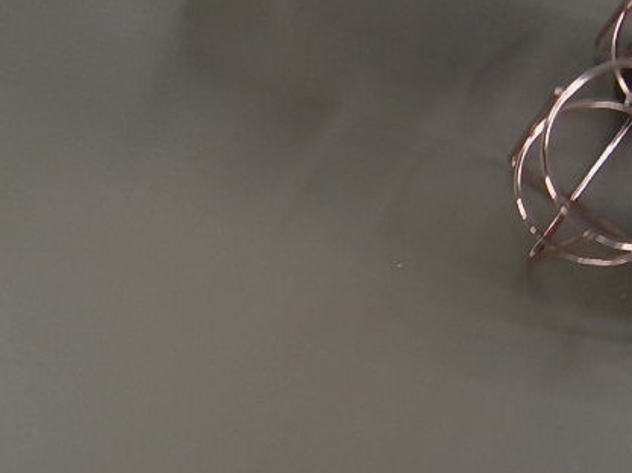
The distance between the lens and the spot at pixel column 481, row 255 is 35.0 cm.
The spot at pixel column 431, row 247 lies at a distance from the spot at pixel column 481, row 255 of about 2.5 cm.
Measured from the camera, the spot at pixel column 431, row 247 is 35.3 cm away.
